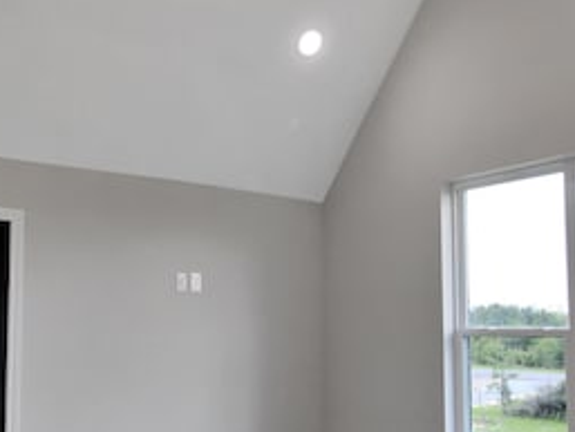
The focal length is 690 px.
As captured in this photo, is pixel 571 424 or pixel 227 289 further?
pixel 227 289

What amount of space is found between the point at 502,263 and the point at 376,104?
1382 millimetres

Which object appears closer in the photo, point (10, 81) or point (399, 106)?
point (10, 81)

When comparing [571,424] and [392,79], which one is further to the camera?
[392,79]

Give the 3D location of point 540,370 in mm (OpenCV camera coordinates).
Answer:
(1346, 835, 3714)

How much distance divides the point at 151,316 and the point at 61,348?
586 millimetres

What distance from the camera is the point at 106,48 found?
11.7ft

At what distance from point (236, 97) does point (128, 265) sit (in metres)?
1.18

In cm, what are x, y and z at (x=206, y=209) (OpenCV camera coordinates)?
(-53, -3, 445)

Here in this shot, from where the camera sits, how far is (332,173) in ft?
16.2

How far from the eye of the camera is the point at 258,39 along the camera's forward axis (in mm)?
3956

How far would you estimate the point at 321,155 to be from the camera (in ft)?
15.7

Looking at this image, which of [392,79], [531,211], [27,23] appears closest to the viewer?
[27,23]

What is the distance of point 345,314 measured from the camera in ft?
15.7

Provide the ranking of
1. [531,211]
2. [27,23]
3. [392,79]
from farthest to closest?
[392,79]
[531,211]
[27,23]

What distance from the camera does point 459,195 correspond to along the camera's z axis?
14.0 feet

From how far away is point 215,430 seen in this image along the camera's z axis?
4.26m

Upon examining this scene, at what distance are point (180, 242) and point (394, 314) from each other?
144cm

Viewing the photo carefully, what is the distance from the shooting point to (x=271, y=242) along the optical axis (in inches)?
187

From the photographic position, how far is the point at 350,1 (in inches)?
161

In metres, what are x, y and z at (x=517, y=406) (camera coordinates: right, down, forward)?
(1.26, 1.05, 3.79)

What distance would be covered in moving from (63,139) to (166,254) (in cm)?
92

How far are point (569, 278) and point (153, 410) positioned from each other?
243 centimetres
